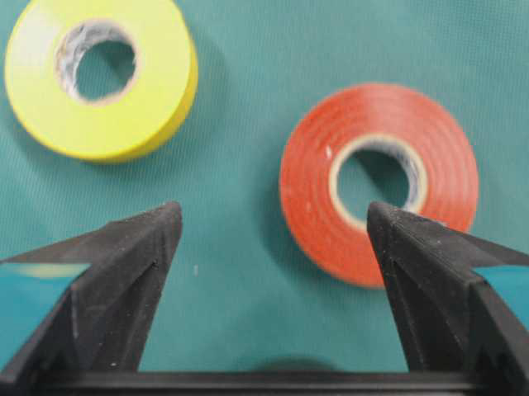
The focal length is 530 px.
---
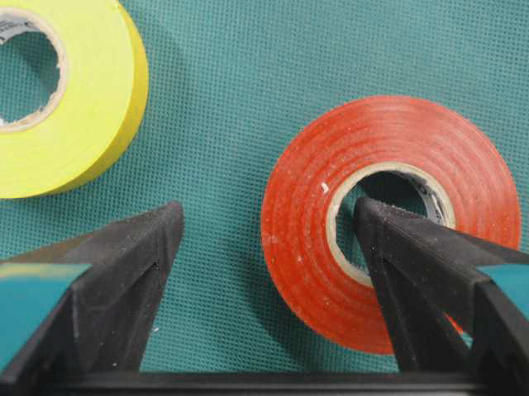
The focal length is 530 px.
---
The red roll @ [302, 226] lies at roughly 14.5 centimetres from the camera.
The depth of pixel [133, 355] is 12.8 centimetres.
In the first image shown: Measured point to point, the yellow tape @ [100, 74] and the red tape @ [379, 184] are 12.9 centimetres apart.
